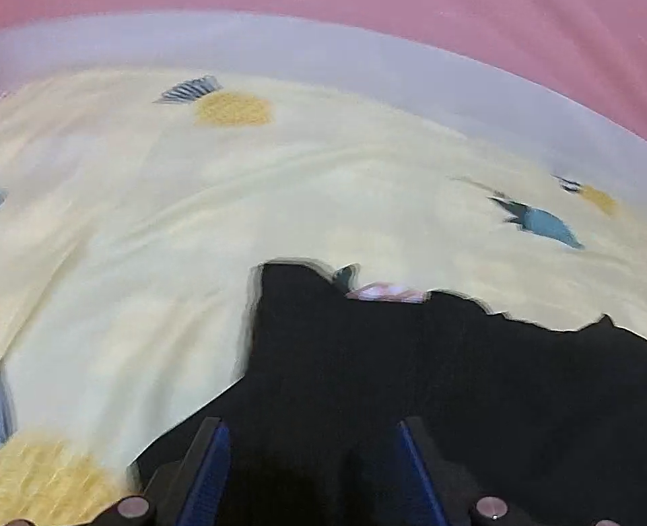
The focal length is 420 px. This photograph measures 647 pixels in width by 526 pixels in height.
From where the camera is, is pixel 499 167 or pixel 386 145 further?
pixel 499 167

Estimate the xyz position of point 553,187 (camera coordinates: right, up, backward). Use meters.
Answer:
(0.440, 0.157, -0.703)

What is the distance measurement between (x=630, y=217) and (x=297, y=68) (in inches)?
30.55

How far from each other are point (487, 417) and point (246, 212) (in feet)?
1.038

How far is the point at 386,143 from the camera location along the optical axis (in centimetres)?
61.5

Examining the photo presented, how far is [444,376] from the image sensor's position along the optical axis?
0.218 metres

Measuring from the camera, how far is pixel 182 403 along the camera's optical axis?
0.804ft

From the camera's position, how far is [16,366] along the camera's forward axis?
0.750 ft

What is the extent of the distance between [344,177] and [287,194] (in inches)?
3.44

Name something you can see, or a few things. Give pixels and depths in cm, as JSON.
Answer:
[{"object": "yellow pineapple-print sheet", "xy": [99, 274], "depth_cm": 31.6}]

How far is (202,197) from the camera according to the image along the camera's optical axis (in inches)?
17.04

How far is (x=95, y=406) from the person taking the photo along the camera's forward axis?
226 mm

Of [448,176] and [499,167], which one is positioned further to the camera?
[499,167]

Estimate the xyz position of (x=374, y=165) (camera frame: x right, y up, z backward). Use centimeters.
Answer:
(7.0, 13.4, -55.5)

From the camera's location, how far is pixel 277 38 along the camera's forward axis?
64.5 cm

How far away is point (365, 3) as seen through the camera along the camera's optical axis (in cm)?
60.6

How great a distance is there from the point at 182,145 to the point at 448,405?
458 millimetres

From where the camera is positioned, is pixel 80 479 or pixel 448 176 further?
pixel 448 176
